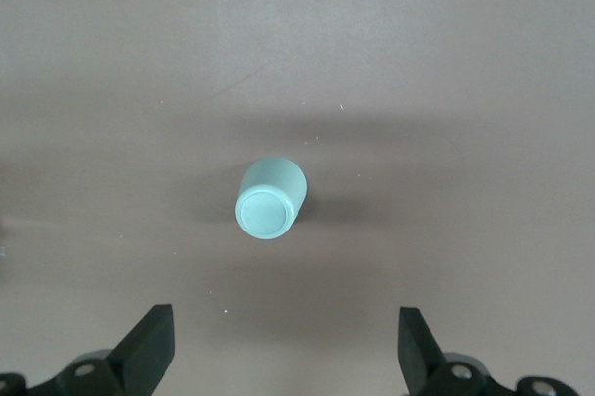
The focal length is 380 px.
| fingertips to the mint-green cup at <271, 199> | left 3 cm, up 2 cm, forward 20 cm |
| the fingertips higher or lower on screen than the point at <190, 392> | higher |
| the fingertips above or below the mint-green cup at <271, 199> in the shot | below |
